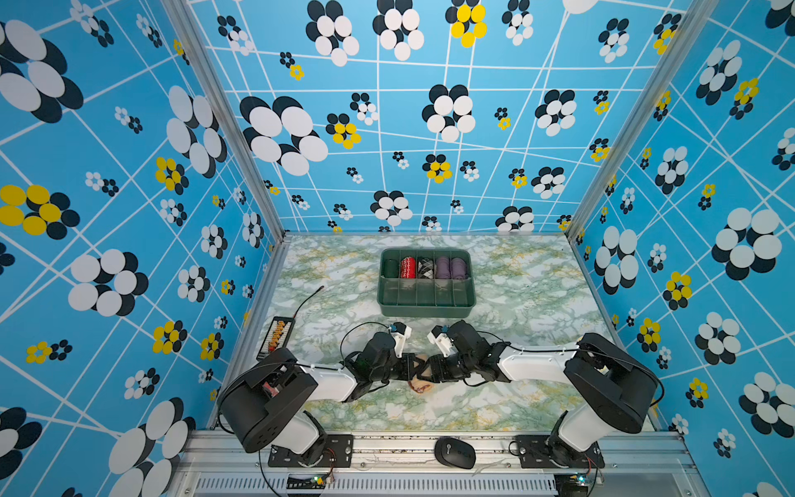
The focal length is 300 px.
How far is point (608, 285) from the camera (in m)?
1.05
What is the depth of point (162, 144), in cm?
68.0
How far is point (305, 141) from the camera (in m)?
0.96
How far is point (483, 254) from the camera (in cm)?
115.9
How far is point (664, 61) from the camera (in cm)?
77.5
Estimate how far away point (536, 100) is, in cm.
87.2
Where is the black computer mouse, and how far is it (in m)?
(450, 451), 0.727 m
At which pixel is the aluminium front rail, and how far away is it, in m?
(213, 463), 0.738 m
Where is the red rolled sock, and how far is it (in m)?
(408, 264), 1.049 m
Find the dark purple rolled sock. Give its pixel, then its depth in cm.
(458, 264), 104.6 cm
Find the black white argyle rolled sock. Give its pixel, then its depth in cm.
(425, 265), 104.4 cm
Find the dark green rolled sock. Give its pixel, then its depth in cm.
(391, 267), 105.0 cm
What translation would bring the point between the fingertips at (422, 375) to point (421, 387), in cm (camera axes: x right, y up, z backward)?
-0.4, -2.2, 2.7
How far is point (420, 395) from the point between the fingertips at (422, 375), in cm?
5.0
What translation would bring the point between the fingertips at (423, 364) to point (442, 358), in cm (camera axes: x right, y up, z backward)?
4.3, 4.1, 7.7
